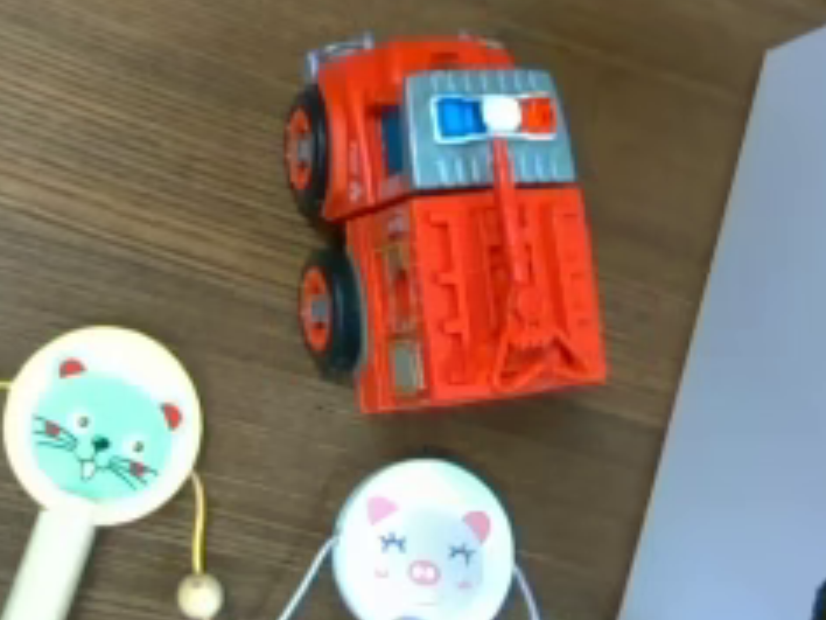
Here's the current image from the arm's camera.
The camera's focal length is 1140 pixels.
**Question:** What would you say the width of the red toy car is, in centimetres? Spell it out.
**Answer:** Six centimetres

**Question:** Distance between the red toy car located at (x=428, y=155) and the handle located at (x=40, y=597) please
Measure in centimetres. Spell it out.
**Answer:** Fourteen centimetres

**Question:** What is the longest measurement of the red toy car, in centimetres? Spell it out.
**Answer:** Nine centimetres

**Question:** How far into the scene is the red toy car, counting from the camera, in centimetres? Spell it out.
**Answer:** Twenty-six centimetres

